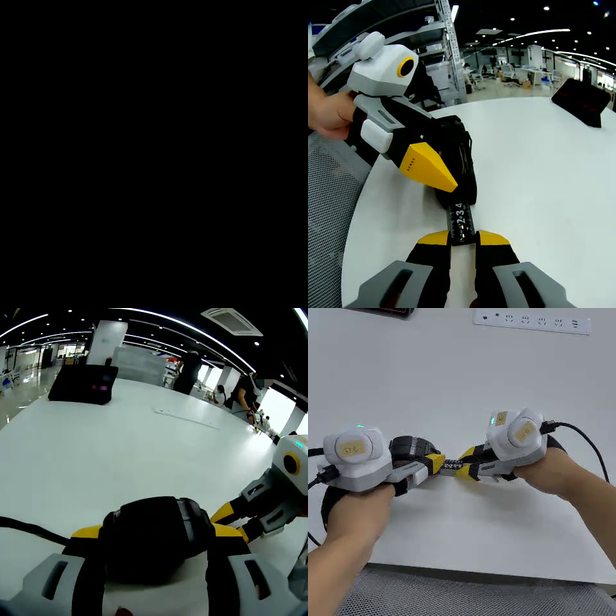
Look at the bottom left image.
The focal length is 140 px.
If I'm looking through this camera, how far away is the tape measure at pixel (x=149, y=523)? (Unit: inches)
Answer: It's roughly 3.0in from the lens.
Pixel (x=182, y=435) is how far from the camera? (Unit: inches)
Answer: 14.5in.
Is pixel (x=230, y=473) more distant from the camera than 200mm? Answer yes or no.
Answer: yes
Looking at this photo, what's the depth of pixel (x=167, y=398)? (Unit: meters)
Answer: The depth is 0.655m.
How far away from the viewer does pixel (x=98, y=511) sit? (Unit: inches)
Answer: 5.9in from the camera.
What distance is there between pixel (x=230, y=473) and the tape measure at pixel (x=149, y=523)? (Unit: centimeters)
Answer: I get 29.5cm.
